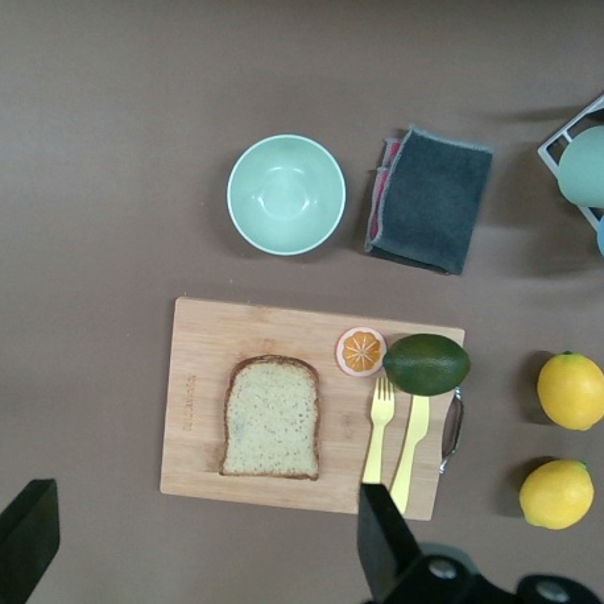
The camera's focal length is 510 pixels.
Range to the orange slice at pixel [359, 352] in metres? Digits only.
0.574
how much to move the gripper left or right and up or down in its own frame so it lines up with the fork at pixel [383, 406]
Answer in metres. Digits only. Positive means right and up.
0.168, -0.098
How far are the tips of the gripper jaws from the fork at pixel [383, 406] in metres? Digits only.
0.448
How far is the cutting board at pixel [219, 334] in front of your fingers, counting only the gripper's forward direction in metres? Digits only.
0.417
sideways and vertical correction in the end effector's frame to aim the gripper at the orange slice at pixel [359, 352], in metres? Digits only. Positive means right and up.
0.141, -0.036
